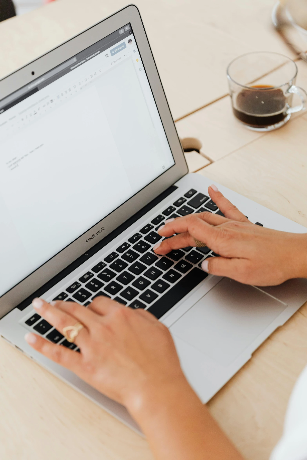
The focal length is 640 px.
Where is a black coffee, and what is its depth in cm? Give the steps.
Location: (260, 106)
Opposite edges: (232, 107), (287, 105)
Apparent size = √((287 − 232)² + (107 − 105)²) = 55 px
Physical size ≈ 6.4 cm
Depth = focal length × physical size ÷ apparent size = 640 × 6.4 ÷ 55 = 74.5 cm
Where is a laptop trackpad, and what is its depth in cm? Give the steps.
Location: (227, 320)
Opposite edges: (182, 338), (278, 301)
Apparent size = √((278 − 182)² + (338 − 301)²) = 103 px
Physical size ≈ 9.1 cm
Depth = focal length × physical size ÷ apparent size = 640 × 9.1 ÷ 103 = 56.5 cm
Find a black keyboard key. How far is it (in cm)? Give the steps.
Location: (177, 292)
Opposite edges: (152, 313), (203, 270)
Apparent size = √((203 − 152)² + (313 − 270)²) = 67 px
Physical size ≈ 6.1 cm
Depth = focal length × physical size ÷ apparent size = 640 × 6.1 ÷ 67 = 58.3 cm
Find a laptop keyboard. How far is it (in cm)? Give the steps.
Location: (140, 271)
Opposite edges: (40, 334), (259, 223)
Apparent size = √((259 − 40)² + (334 − 223)²) = 246 px
Physical size ≈ 23.0 cm
Depth = focal length × physical size ÷ apparent size = 640 × 23.0 ÷ 246 = 59.8 cm
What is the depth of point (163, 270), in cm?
59.5
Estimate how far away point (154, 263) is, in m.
0.60
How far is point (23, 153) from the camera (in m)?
0.55
